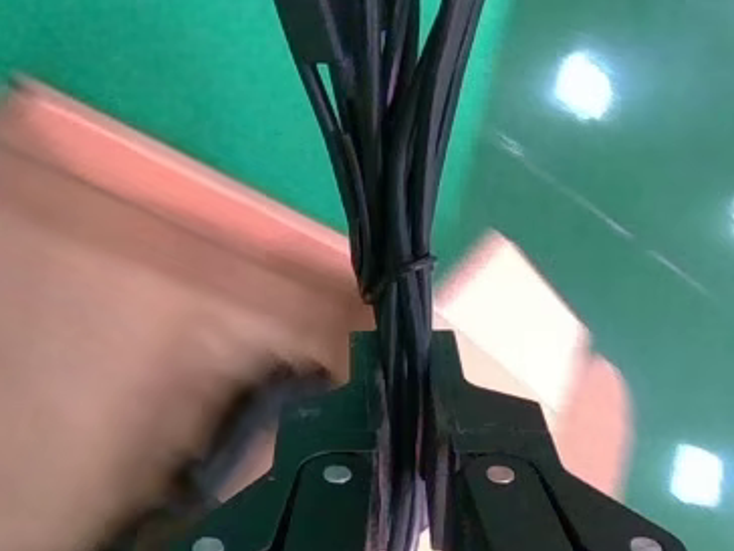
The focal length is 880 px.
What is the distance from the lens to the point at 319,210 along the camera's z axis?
0.38 m

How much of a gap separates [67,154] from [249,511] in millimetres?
221

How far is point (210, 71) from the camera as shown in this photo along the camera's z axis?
0.36 meters

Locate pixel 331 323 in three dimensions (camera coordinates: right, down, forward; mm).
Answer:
(-15, 21, 366)

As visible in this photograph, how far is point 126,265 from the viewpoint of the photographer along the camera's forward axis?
315 millimetres

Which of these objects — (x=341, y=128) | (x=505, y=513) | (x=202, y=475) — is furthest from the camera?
(x=202, y=475)

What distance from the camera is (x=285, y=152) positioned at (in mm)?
375

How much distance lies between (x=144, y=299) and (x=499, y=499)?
0.23 metres

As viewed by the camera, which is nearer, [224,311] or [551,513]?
[551,513]

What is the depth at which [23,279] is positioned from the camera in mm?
294

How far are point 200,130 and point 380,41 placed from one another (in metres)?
0.23

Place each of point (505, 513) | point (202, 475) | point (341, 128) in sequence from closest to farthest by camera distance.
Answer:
point (505, 513) → point (341, 128) → point (202, 475)

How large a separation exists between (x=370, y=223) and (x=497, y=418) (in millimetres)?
35

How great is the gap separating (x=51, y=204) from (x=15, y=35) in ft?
0.20

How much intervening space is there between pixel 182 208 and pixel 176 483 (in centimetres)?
10.0

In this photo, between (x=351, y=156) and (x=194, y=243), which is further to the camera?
(x=194, y=243)

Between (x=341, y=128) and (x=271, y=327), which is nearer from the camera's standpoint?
(x=341, y=128)

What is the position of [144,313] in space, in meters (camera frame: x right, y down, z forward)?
(-0.081, 0.014, 0.317)

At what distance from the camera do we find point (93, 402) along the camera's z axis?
30.4 centimetres

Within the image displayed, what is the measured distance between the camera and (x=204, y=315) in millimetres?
331

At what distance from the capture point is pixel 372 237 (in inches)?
5.35

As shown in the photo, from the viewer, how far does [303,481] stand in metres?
0.11

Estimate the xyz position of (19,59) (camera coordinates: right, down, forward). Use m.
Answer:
(-0.121, -0.074, 0.310)
